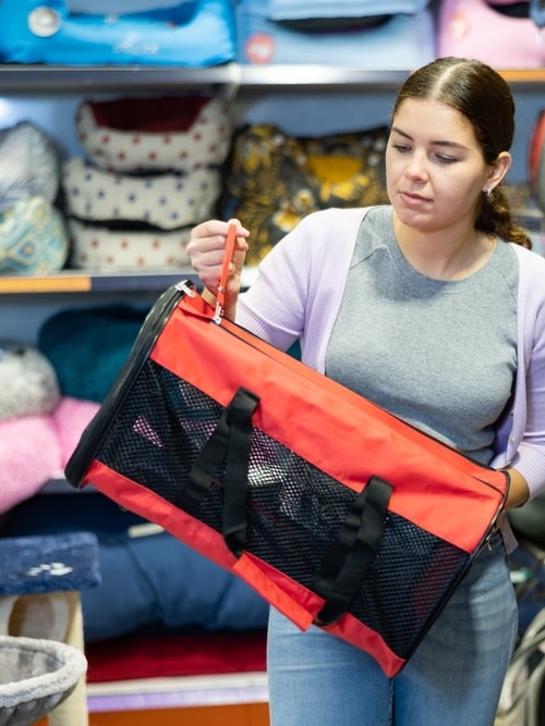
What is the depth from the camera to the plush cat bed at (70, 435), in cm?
350.2
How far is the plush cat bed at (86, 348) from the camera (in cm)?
357.8
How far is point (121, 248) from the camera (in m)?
3.525
